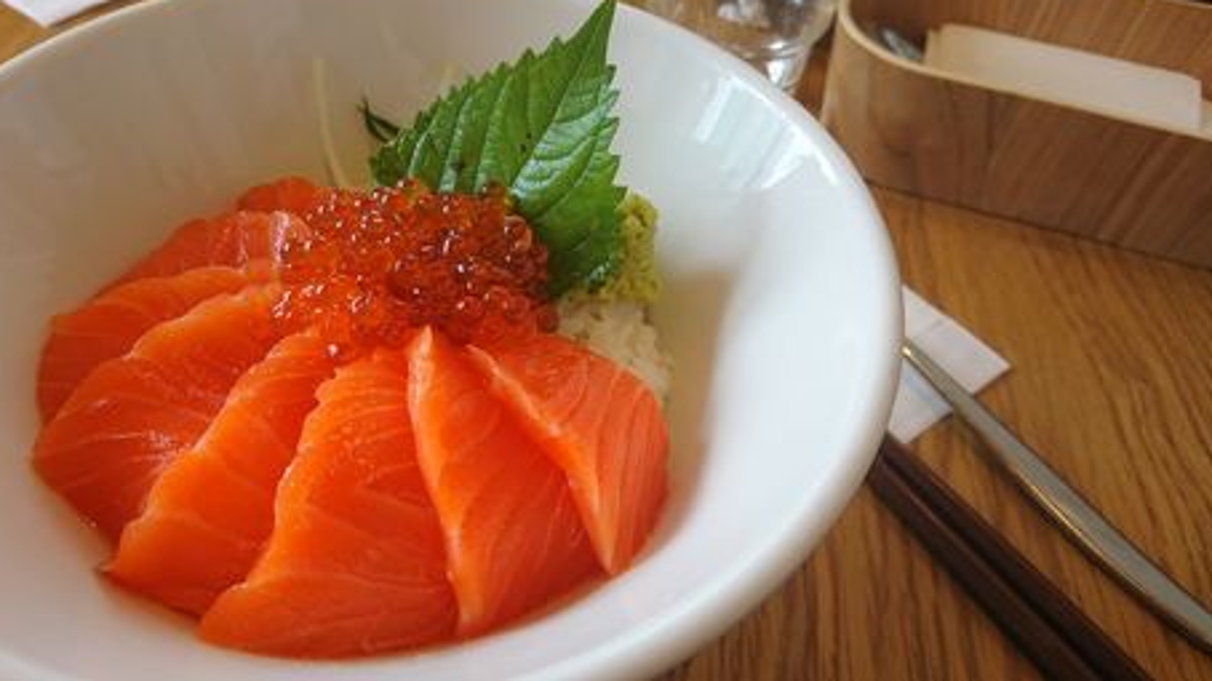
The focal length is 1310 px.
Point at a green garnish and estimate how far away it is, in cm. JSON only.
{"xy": [532, 150], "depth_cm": 30.4}
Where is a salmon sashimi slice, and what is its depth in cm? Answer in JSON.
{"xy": [489, 492], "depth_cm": 24.9}
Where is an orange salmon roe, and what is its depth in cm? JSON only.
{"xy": [415, 268], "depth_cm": 28.0}
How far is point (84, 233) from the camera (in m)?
0.301
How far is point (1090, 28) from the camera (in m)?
0.415
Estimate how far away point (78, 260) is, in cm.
29.9
